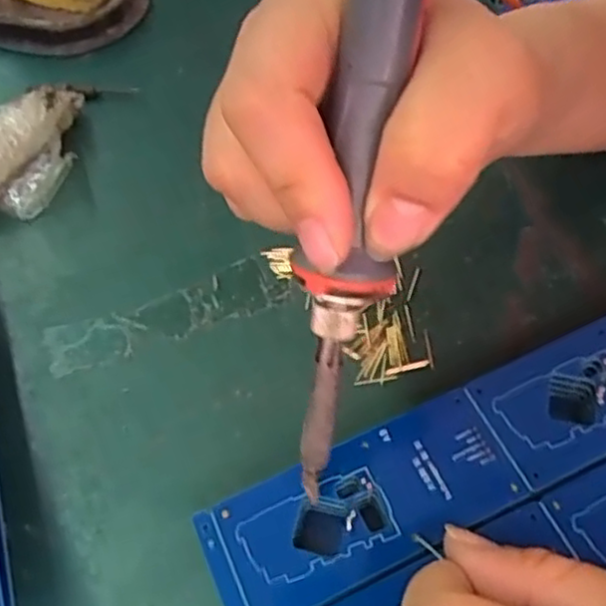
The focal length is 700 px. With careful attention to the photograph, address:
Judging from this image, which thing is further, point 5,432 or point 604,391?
point 5,432

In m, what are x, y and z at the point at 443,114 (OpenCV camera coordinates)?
(0.030, -0.041, 0.149)

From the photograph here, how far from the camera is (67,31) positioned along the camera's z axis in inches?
14.01

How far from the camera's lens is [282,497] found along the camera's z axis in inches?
8.40

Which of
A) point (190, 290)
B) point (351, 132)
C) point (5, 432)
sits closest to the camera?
point (351, 132)

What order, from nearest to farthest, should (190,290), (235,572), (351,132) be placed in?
(351,132), (235,572), (190,290)

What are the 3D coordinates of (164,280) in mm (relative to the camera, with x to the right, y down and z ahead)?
(-57, -9, 285)

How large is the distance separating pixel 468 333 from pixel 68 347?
0.153m

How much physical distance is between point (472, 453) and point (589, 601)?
5.8cm

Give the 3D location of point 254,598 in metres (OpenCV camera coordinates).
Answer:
(-0.014, 0.083, 0.200)

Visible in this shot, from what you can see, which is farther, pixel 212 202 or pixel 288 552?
pixel 212 202

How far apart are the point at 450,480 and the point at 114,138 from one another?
0.740 feet

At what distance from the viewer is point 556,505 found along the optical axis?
0.207 meters

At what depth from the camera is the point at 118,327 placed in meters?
0.271

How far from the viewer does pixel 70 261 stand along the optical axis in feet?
0.959

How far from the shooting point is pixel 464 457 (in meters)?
0.215

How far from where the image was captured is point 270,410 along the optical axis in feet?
0.809

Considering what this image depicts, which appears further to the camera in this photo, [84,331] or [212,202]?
[212,202]

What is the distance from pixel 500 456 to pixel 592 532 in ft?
0.104

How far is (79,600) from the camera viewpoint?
221 millimetres

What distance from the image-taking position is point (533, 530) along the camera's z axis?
203 mm

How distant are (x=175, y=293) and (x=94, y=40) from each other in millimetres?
171
